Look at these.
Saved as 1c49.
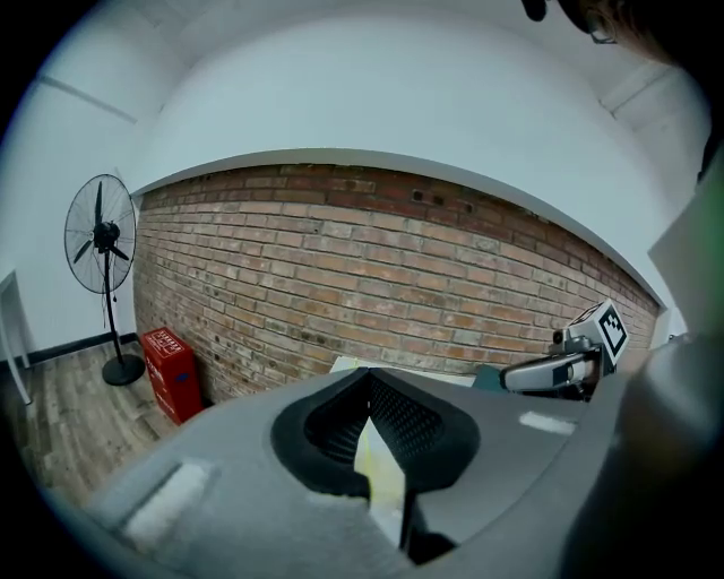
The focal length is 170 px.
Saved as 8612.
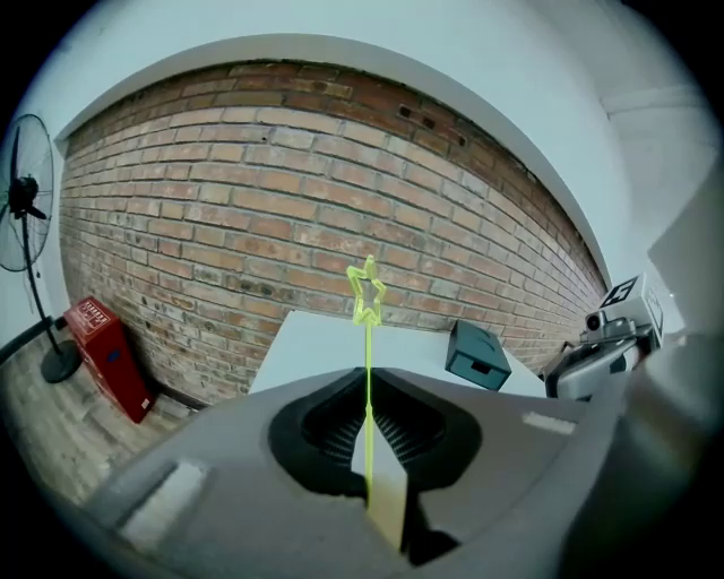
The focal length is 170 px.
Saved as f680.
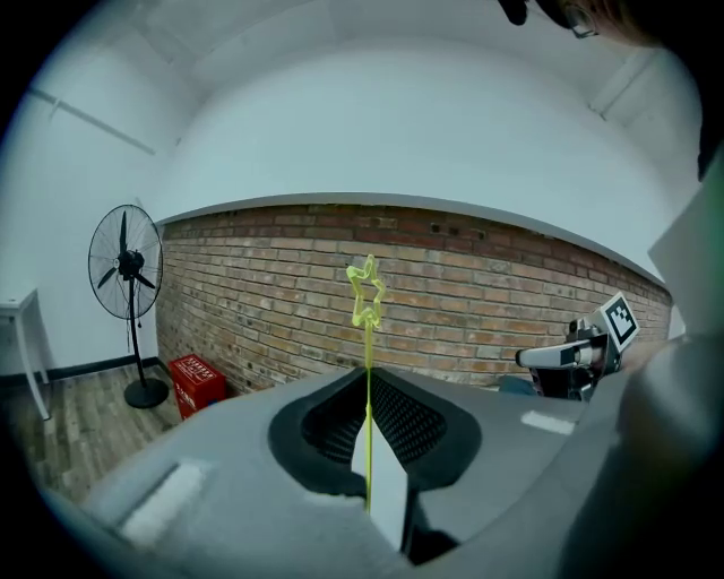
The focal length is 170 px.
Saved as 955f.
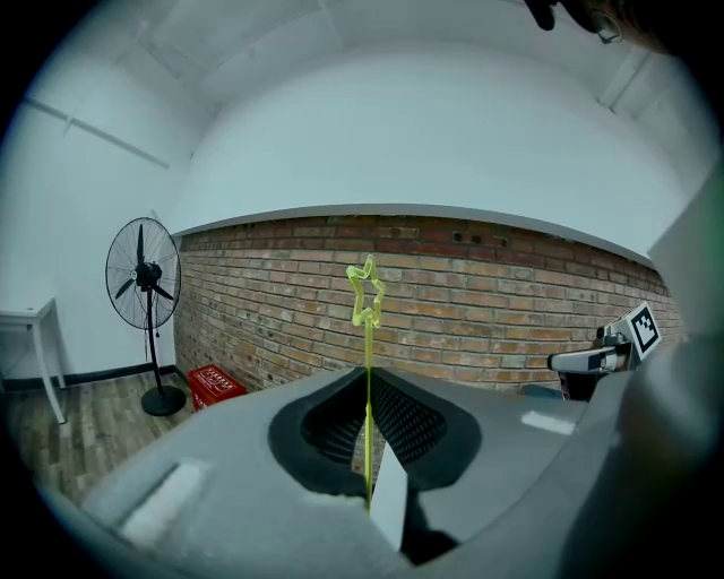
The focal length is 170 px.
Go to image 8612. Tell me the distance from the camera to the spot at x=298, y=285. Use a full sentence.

The spot at x=298, y=285 has a depth from the camera of 456 millimeters.

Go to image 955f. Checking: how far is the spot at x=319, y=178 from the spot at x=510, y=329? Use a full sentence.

The Euclidean distance from the spot at x=319, y=178 to the spot at x=510, y=329 measures 957 millimeters.

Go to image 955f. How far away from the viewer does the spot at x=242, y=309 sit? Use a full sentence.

The distance between the camera and the spot at x=242, y=309 comes out to 859 millimeters.

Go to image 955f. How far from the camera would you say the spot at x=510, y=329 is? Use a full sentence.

The distance between the camera and the spot at x=510, y=329 comes out to 524 millimeters.

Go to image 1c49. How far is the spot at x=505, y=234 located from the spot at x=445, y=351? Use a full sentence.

The vector from the spot at x=505, y=234 to the spot at x=445, y=351 has a length of 493 millimeters.

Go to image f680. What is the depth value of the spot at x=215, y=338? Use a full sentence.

The spot at x=215, y=338 sits 821 millimeters from the camera.

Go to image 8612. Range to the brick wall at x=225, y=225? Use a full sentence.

In camera coordinates, the brick wall at x=225, y=225 has a depth of 373 millimeters.

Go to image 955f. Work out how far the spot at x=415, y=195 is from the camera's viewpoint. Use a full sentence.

Relative to the camera, the spot at x=415, y=195 sits at a depth of 508 millimeters.

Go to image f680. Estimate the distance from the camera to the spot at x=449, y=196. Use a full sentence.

The picture puts the spot at x=449, y=196 at a depth of 484 millimeters.

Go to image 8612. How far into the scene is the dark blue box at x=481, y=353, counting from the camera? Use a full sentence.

The z-distance from the camera to the dark blue box at x=481, y=353 is 358 millimeters.

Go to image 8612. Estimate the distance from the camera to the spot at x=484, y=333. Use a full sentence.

In camera coordinates, the spot at x=484, y=333 has a depth of 482 millimeters.

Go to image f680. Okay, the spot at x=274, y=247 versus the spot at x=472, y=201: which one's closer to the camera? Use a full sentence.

Checking the spot at x=274, y=247 against the spot at x=472, y=201, the one with less depth is the spot at x=472, y=201.

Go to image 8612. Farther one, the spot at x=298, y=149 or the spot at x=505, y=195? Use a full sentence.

Between the spot at x=298, y=149 and the spot at x=505, y=195, the object deeper in the scene is the spot at x=505, y=195.

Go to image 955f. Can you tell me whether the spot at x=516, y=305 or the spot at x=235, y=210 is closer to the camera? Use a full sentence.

Between the spot at x=516, y=305 and the spot at x=235, y=210, the lens is nearest to the spot at x=516, y=305.

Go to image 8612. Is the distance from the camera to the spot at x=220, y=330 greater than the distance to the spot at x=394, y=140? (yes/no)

yes

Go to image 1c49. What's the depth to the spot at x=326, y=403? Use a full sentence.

The picture puts the spot at x=326, y=403 at a depth of 61 millimeters.

